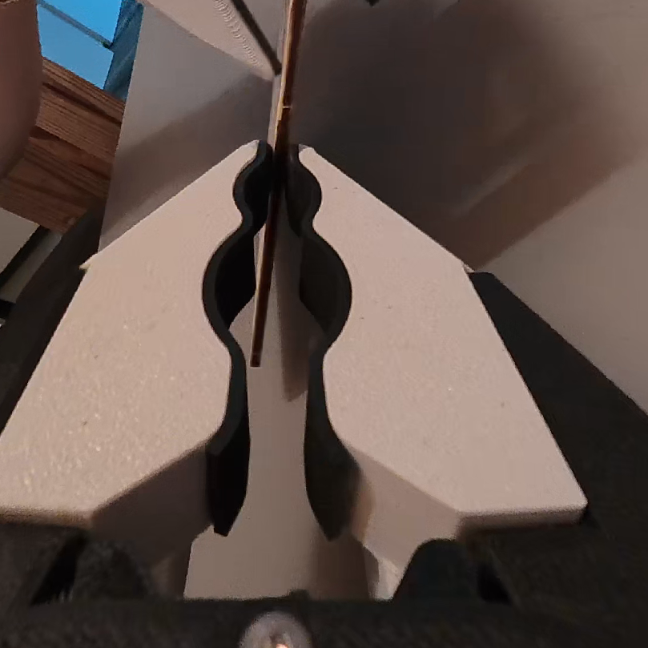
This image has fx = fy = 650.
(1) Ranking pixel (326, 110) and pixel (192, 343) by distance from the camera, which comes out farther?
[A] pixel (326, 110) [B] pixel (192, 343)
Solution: A
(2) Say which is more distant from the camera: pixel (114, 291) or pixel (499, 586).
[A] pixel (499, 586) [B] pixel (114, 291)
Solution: B
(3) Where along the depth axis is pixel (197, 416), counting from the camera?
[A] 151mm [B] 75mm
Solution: B
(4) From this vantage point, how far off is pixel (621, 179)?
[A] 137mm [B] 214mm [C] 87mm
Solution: A
